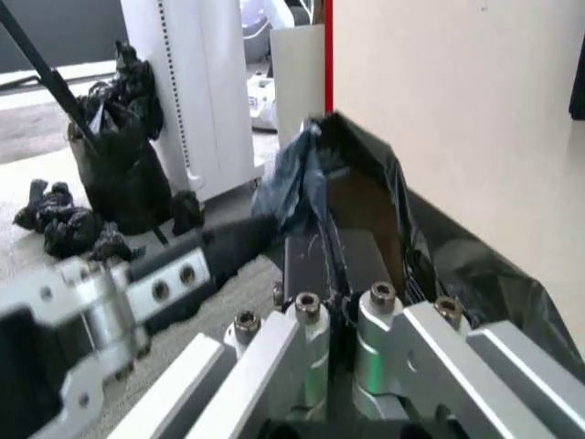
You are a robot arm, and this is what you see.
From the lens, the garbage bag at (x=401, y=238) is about 14.3 centimetres away.
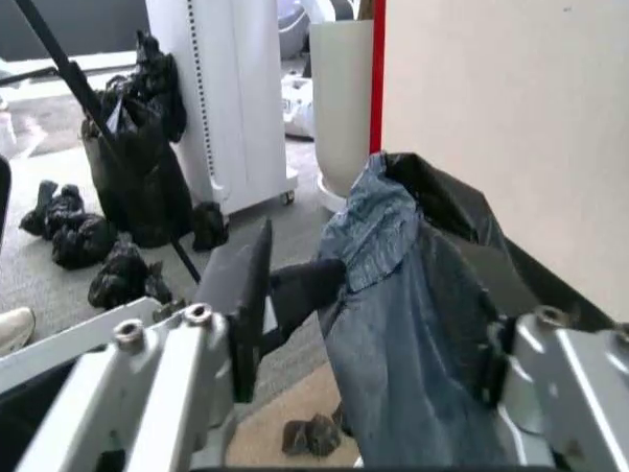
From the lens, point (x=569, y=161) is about 41.7 centimetres away.
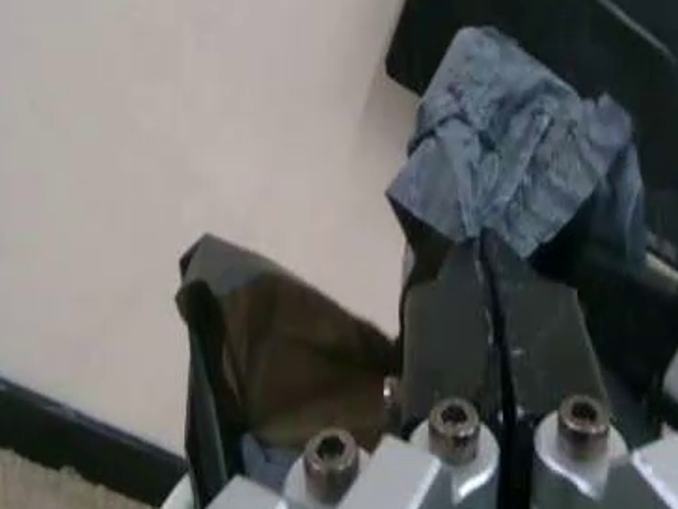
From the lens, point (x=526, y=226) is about 13.4 centimetres away.
